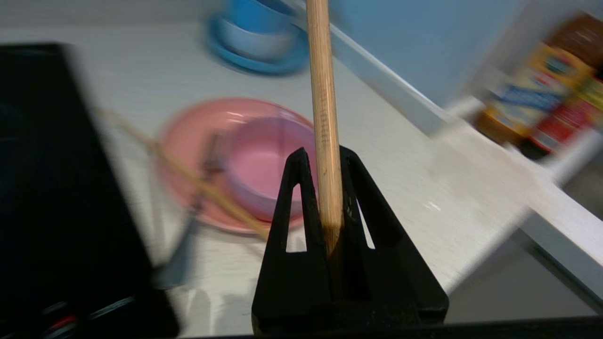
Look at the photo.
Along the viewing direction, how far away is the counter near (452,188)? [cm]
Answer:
42.1 centimeters.
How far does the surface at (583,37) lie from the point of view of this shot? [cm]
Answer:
39.4 centimeters.
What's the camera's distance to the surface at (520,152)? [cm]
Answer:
51.4 centimeters.
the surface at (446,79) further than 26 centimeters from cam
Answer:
Yes.
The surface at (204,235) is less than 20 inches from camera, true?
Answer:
Yes.
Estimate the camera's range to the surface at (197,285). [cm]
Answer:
25.5 centimeters.
